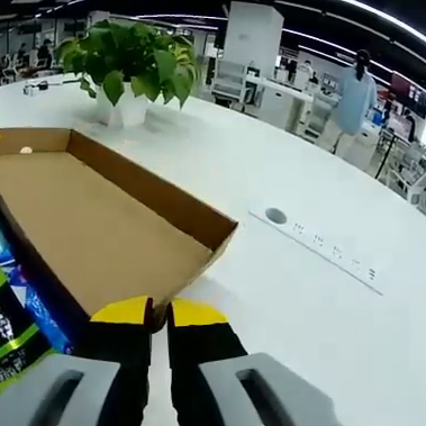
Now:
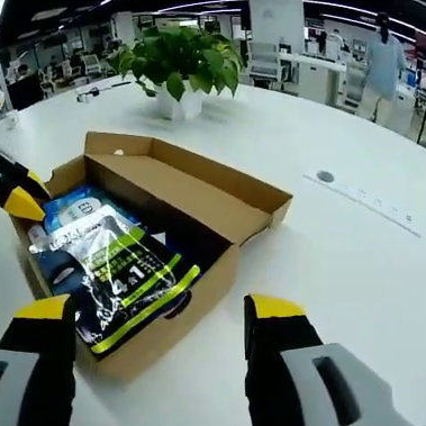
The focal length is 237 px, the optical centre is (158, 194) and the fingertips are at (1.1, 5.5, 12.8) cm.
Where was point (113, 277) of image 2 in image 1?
out of view
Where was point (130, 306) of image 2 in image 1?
out of view
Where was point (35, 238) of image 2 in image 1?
out of view
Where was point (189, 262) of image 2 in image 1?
[45, 341]
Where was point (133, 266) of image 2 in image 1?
out of view
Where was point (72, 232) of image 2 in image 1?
out of view
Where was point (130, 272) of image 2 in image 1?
out of view
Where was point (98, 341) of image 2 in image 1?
out of view
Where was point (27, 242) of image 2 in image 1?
out of view
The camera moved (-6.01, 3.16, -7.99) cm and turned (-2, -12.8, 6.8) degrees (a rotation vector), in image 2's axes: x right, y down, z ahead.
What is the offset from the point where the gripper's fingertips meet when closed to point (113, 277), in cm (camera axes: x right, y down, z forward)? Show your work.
In image 1: out of view, so can't triangulate
Depth ≈ 21.1 cm
Right of the camera ≈ -4.3 cm
Down from the camera ≈ 7.9 cm
From the fingertips = (right, down, depth) − fingertips = (-4.3, 7.9, 21.1) − (1.1, 5.5, 12.8) = (-5.4, 2.4, 8.3) cm
If I closed now, would that point be between the fingertips? no
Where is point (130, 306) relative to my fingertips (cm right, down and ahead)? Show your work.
In image 1: out of view, so can't triangulate
Depth ≈ 18.3 cm
Right of the camera ≈ -2.3 cm
Down from the camera ≈ 9.4 cm
From the fingertips = (right, down, depth) − fingertips = (-2.3, 9.4, 18.3) − (1.1, 5.5, 12.8) = (-3.4, 3.9, 5.5) cm
If I closed now, would that point be between the fingertips? no
